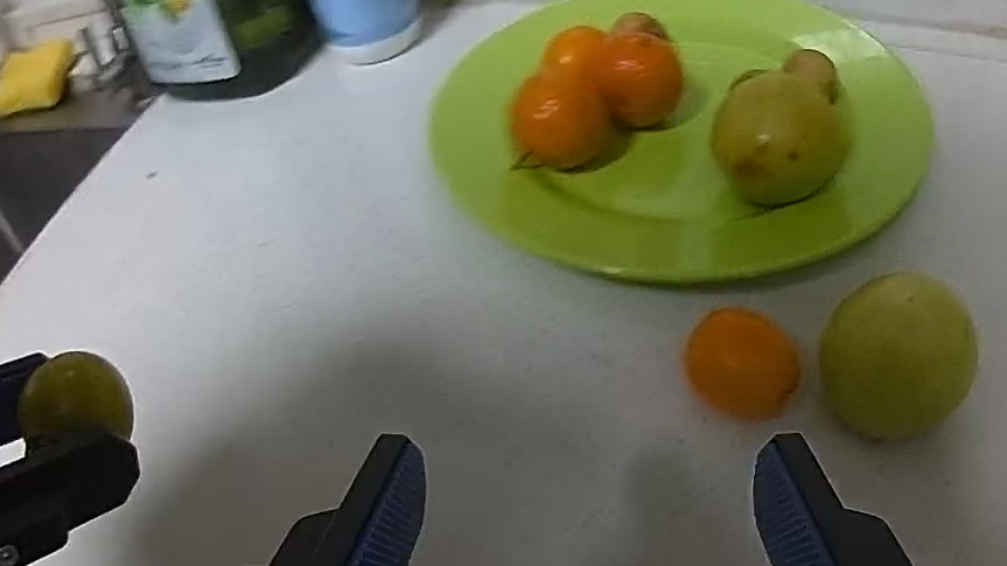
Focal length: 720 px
To bring the small green fruit at (900,349) to the green plate at (652,212), is the motion to the right or to the left in the image?
Answer:
left
Would the orange fruit at (738,360) need to be nudged right or left to be horizontally centred in the image?
Answer:
left
Which direction on screen, down or up, brings the orange fruit at (738,360) to the green plate at (652,212)?
Answer:
up
Tell me whether the small green fruit at (900,349) has to head closer to the camera or farther from the camera to reach the green plate at (652,212).
Answer:
farther
Does the orange fruit at (738,360) have a width above 2.1 centimetres?
Answer:
yes
For the small green fruit at (900,349) to reach the green plate at (652,212), which vertical direction in the image does it need to move?
Answer:
up
